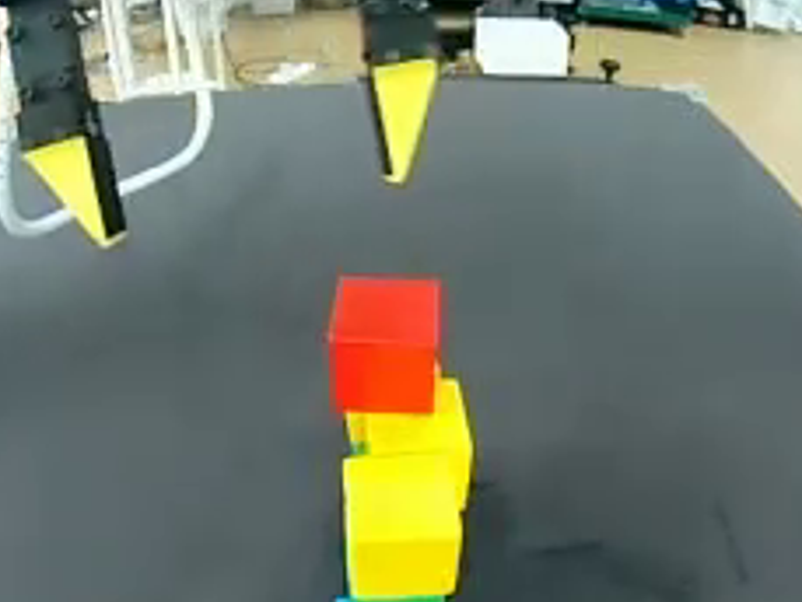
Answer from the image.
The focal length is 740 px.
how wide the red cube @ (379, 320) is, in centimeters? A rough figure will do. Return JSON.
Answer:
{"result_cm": 3}
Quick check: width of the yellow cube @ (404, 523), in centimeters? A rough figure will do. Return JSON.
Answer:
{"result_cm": 3}
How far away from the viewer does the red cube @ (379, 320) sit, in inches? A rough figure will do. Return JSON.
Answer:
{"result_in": 8}
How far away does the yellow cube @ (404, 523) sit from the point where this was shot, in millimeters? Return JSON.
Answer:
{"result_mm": 194}
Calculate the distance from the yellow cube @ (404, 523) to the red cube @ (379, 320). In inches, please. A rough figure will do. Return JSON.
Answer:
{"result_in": 2}
